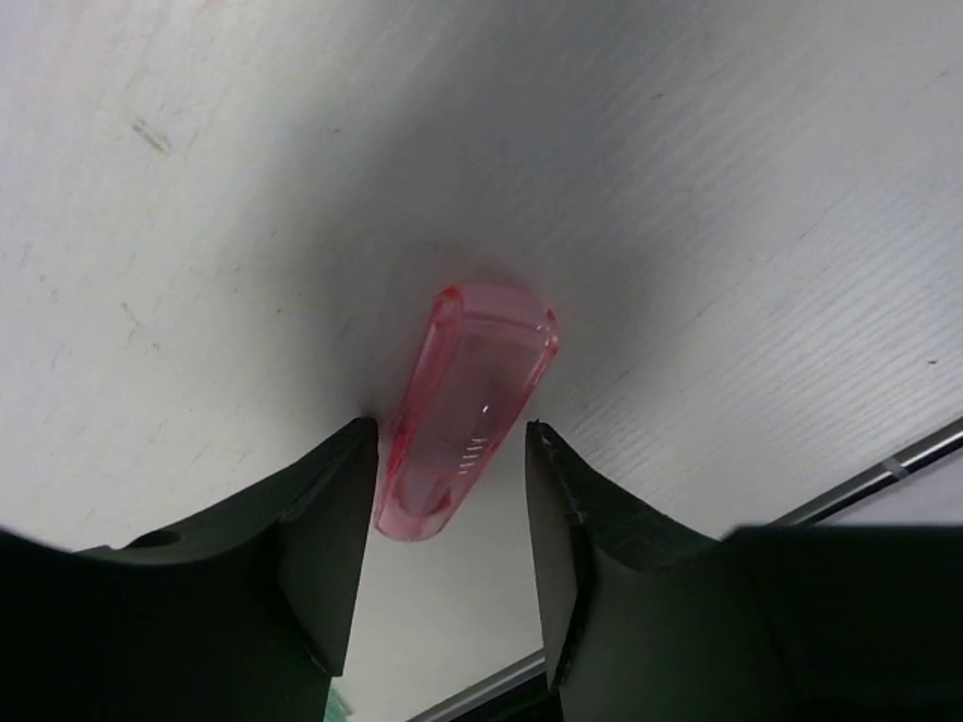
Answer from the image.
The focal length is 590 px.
Input: Would you say the pink highlighter located at (489, 345) is wider than 1.3 cm?
Output: Yes
Input: Compute the depth of the pink highlighter located at (489, 345) in camera coordinates. Report lengths in cm. No need to be exact.
Output: ~12 cm
